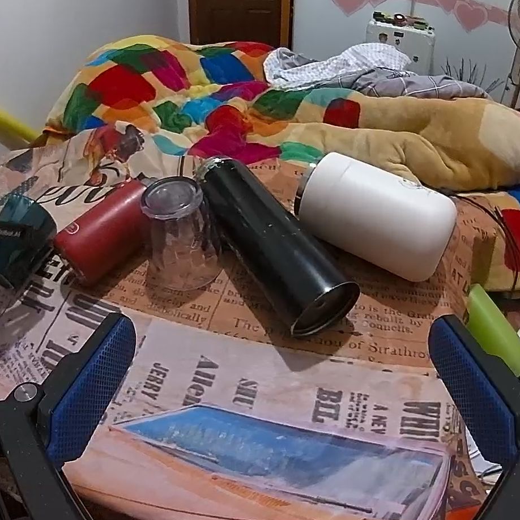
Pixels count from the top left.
The white flask at column 375, row 214 has a width of 79 mm.
The actual distance between the black flask at column 278, row 243 and the white flask at column 375, row 214 is close to 83 mm.
Comparing how far the white flask at column 375, row 214 and the quilt-covered bed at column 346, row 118 are from the camera, the nearer is the white flask.
Seen from the camera, the black flask at column 278, row 243 lies at a depth of 266 mm.
